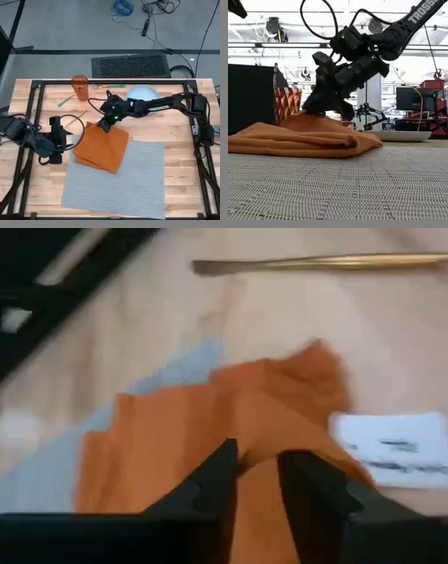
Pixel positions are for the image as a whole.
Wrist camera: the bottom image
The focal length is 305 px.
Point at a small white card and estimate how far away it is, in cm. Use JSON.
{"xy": [395, 452], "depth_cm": 14.6}
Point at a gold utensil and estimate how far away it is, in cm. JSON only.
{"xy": [329, 262], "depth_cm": 20.2}
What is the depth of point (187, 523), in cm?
3.4
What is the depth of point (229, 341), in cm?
23.4
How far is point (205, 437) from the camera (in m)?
0.19
